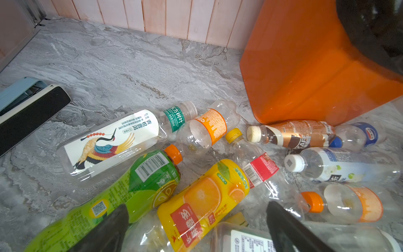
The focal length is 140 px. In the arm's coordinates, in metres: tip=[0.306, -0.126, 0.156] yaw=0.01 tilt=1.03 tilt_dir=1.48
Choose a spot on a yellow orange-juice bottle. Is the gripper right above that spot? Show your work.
Yellow orange-juice bottle: pixel (203, 203)
Spot straight below the gripper: (183, 217)
Error right in the picture ≈ 0.024 m
Error up in the picture ≈ 0.016 m
Picture right, in the arm's axes = (cos(yaw), sin(yaw)) = (cos(0.01), sin(0.01)) = (1.000, 0.010)
Picture up, in the arm's axes = (-sin(yaw), cos(yaw)) = (-0.010, 1.000)
Move = error right · picture right + error up · picture up = 0.024 · (1.000, 0.010) + 0.016 · (-0.010, 1.000) = (0.024, 0.016) m
New position = tip + move = (0.306, -0.126) + (0.024, 0.016) = (0.330, -0.110) m
Distance to move = √(0.024² + 0.016²) = 0.029 m
Lined up (within 0.02 m)? 0.029 ≥ 0.02, so no
